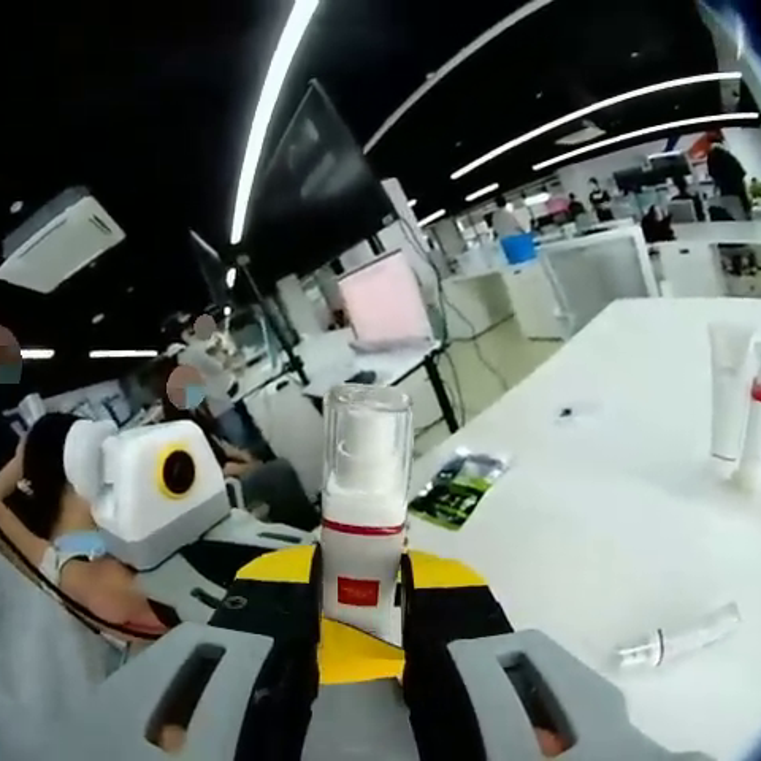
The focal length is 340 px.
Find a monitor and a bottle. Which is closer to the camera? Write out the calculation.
Monitor: at (322, 202), depth ~ 68.4 cm
Bottle: at (367, 458), depth ~ 9.7 cm
Compare the depths: 9.7 < 68.4
Closer to the camera: bottle
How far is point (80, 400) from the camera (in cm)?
380.9
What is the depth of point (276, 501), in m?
1.637
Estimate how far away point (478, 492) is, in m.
0.448
